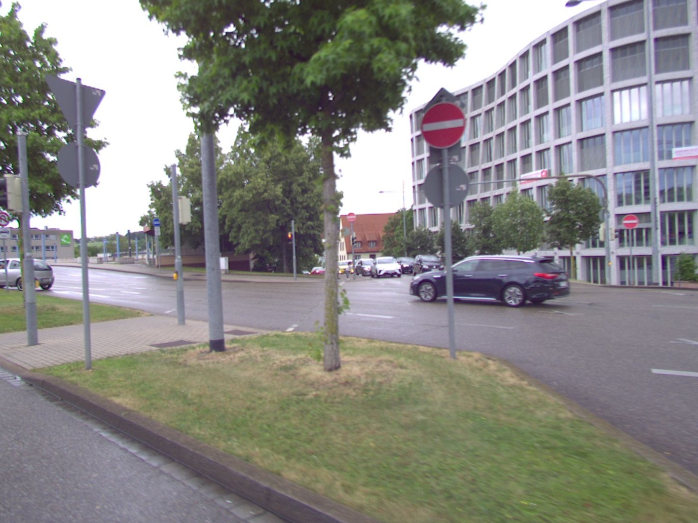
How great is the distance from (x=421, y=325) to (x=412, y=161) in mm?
70430

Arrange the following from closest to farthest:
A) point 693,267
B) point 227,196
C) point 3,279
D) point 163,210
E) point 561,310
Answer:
point 561,310
point 3,279
point 227,196
point 163,210
point 693,267

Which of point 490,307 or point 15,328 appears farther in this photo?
point 490,307

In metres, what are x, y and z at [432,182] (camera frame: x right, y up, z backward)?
(11.95, 11.40, -76.01)

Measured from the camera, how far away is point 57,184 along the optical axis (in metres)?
13.8

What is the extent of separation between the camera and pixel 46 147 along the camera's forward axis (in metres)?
12.5

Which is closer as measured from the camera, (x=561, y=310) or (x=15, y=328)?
(x=15, y=328)

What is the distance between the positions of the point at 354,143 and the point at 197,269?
36.8 meters

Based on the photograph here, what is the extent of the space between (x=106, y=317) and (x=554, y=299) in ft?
38.5

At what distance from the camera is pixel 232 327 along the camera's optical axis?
35.6 ft

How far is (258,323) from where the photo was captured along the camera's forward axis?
12.0 m

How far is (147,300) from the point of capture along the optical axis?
18.0m

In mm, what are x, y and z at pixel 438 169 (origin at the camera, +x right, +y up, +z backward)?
(12517, 12692, -73670)

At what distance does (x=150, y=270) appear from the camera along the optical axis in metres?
40.9

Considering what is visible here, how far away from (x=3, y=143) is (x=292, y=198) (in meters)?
22.6

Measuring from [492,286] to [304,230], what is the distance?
2116 cm

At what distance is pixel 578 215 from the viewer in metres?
30.0

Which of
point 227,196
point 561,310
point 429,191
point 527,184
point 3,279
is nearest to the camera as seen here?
point 561,310

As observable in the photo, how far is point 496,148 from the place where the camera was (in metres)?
63.8

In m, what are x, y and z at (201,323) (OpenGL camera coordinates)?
(-3.43, -1.40, -11.45)

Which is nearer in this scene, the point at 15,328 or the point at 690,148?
the point at 15,328

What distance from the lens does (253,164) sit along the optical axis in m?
34.3

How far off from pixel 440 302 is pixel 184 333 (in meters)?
9.17
